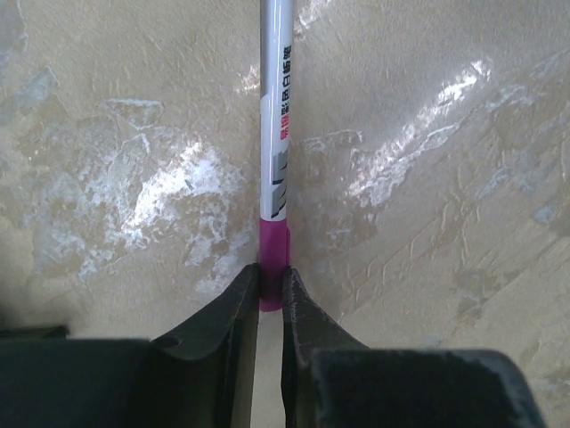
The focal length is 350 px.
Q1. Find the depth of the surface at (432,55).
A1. 128 millimeters

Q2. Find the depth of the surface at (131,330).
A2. 168 millimeters

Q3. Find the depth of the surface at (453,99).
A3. 133 millimeters

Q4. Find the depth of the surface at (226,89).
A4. 133 millimeters

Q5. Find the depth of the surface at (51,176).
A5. 145 millimeters

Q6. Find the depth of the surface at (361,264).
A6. 155 millimeters

